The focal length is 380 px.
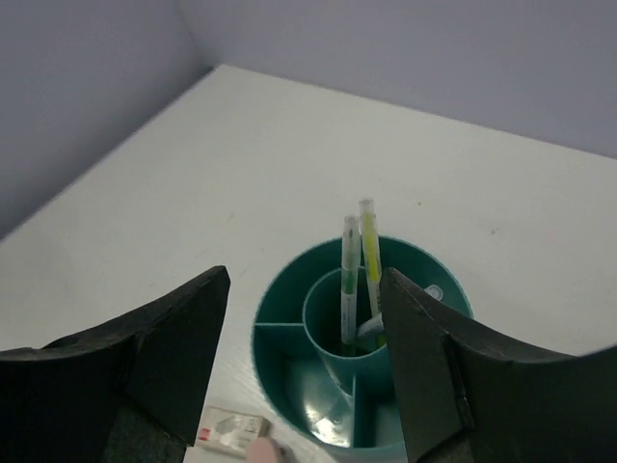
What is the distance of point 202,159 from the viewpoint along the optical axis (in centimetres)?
55.5

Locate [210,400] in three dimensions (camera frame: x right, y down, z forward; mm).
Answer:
(-96, 156, 341)

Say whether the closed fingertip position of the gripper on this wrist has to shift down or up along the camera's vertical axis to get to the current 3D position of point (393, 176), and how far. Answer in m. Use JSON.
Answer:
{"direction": "up", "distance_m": 0.082}

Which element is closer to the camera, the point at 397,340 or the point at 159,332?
the point at 159,332

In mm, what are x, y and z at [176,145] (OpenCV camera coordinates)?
(-221, -131, 594)

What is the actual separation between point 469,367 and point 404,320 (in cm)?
4.7

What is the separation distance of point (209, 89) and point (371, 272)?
0.559m

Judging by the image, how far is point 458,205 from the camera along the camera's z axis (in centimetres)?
40.4

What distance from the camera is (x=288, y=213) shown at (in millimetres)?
454

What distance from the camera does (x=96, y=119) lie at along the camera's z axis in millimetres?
638

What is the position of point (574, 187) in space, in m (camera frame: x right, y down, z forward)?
(0.264, -0.042, 0.384)

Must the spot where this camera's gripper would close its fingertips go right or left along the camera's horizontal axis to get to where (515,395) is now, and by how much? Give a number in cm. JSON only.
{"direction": "right", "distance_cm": 3.2}

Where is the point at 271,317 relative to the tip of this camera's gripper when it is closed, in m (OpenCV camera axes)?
(-0.029, 0.048, 0.137)

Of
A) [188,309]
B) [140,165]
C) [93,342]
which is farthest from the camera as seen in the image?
[140,165]

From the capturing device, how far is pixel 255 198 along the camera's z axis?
1.581 ft

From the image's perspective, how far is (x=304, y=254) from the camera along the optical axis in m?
0.299

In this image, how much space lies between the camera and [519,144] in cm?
43.4

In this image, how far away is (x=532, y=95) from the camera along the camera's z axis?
410mm

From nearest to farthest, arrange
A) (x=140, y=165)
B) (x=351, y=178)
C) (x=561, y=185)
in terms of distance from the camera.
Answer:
1. (x=561, y=185)
2. (x=351, y=178)
3. (x=140, y=165)

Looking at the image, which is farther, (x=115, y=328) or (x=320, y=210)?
(x=320, y=210)

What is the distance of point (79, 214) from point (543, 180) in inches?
23.87

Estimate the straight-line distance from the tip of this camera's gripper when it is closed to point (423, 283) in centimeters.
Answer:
15.9

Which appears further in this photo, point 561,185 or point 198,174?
point 198,174

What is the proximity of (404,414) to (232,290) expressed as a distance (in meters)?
0.319

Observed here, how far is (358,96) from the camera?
1.834 feet

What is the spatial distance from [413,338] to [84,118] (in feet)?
2.291

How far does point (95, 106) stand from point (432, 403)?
0.718 meters
